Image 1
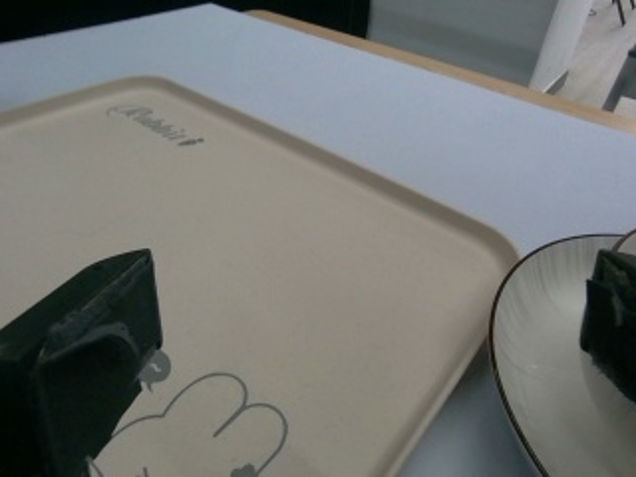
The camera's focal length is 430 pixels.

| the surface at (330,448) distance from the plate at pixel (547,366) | 0.10 meters |
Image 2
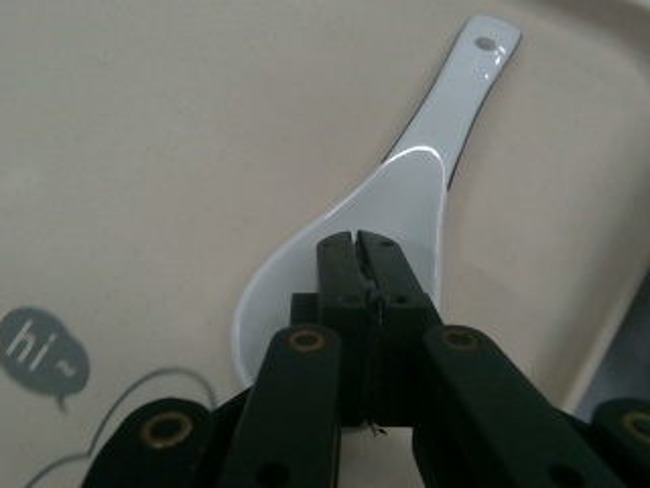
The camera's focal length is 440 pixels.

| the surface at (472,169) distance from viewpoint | 0.13 meters |
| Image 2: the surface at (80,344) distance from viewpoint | 0.12 meters |
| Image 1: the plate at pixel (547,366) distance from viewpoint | 0.19 meters |
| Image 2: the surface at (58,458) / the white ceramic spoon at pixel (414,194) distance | 0.12 meters |
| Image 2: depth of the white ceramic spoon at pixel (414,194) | 0.12 meters |
